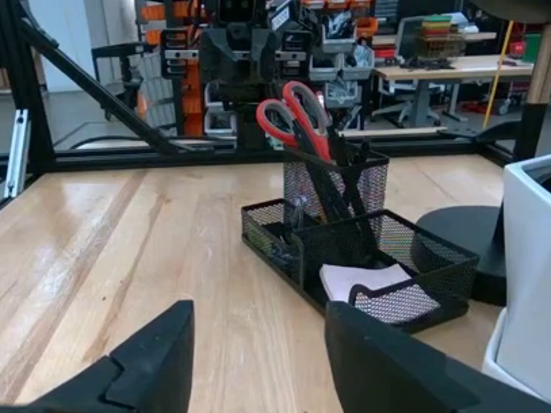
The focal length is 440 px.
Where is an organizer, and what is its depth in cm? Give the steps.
Position in the image: (370, 241)
Edge pixels: (242, 234), (470, 288)
Apparent span = √((470 - 242)² + (288 - 234)²) = 234 px
True span ≈ 21.9 cm
Distance from the camera = focal length · true span / apparent span = 440 · 21.9 / 234 = 41.2 cm
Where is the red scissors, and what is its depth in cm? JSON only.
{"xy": [298, 110], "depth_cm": 44.0}
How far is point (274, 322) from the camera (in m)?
0.353
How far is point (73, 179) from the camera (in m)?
0.708
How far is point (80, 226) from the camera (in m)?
0.543
